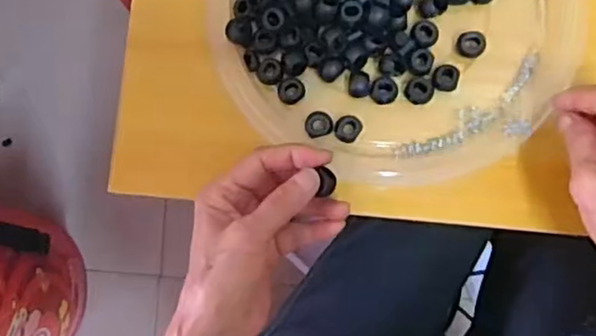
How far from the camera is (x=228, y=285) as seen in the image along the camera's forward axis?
33.2 cm

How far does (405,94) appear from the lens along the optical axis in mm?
409

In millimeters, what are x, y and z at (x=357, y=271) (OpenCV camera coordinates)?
(39, 72, 437)

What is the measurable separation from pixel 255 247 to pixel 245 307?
0.034 m

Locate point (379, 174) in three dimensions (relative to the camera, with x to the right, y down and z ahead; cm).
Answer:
(5.1, 0.4, 40.4)

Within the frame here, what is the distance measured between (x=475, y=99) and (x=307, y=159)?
0.126m

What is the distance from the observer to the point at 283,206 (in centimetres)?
34.6

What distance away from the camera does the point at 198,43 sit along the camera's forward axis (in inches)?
16.39

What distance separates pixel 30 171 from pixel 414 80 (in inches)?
27.10

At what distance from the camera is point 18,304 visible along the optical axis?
25.40 inches

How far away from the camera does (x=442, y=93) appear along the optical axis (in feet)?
1.360

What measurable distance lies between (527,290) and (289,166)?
0.208m

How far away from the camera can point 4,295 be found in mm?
617

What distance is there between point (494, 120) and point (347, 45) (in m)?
0.105

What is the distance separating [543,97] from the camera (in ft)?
1.344

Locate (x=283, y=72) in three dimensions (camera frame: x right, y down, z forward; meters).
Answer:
(-0.011, -0.063, 0.402)

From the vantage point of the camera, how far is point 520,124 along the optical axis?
401 mm

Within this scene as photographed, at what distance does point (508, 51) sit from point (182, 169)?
0.231 m
